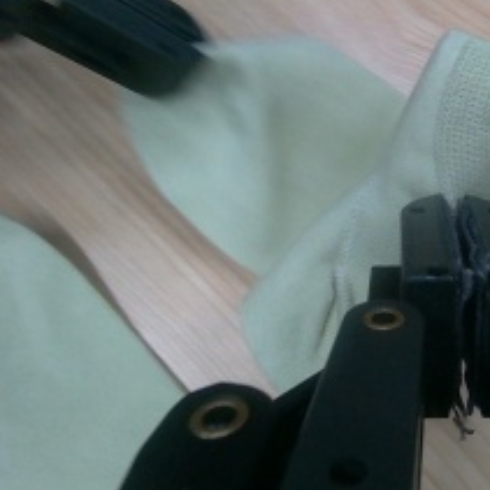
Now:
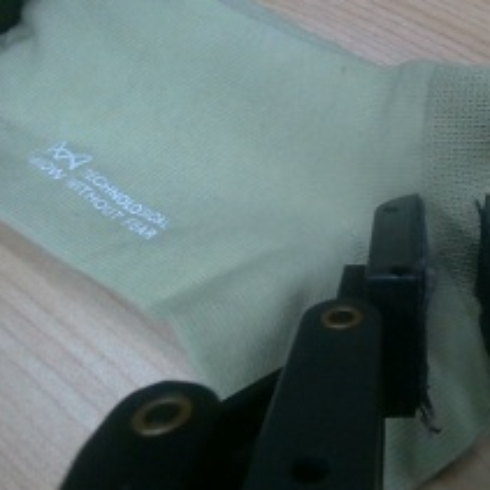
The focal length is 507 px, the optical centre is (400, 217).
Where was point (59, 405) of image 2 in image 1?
[246, 343]
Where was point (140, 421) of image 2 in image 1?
on the gripper
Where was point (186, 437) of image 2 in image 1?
on the gripper
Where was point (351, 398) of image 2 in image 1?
on the gripper
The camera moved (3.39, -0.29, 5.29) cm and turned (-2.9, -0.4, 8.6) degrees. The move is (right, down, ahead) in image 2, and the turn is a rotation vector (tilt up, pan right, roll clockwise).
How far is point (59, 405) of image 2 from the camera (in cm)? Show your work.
Same point in image 1: (246, 343)
Lens distortion: small
Without the rotation = (246, 343) rotated by (2.9, 0.4, -8.6) degrees = (270, 337)
Disparity in x = 270 - 59 = 211 px
Pixels from centre = 270 - 400 = -130 px
Depth = (focal length * move right - pixels from centre * move ahead) / disparity = (507 * 3.39 - (-130) * 5.29) / 211 = (1718.73 - (-687.7)) / 211 = 2406.43 / 211 = 11.4 cm
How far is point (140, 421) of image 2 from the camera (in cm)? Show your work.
Same point in image 1: it moves with the camera, so can't triangulate
Depth: about 5.7 cm
